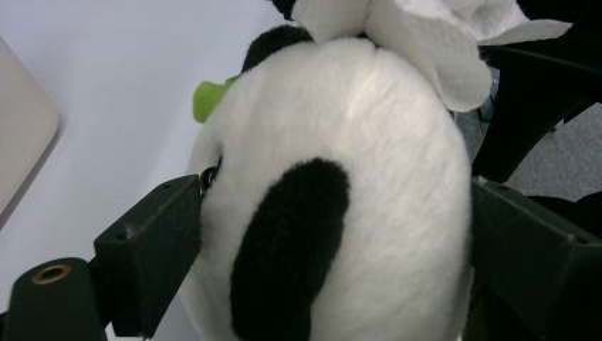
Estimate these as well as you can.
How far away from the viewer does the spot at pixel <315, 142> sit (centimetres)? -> 8.0
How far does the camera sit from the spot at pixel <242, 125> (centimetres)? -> 10.7
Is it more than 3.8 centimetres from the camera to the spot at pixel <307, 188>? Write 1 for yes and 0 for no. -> 1
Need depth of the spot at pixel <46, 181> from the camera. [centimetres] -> 23.7
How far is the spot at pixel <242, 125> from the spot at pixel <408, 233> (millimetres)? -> 64
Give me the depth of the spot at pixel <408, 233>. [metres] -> 0.077
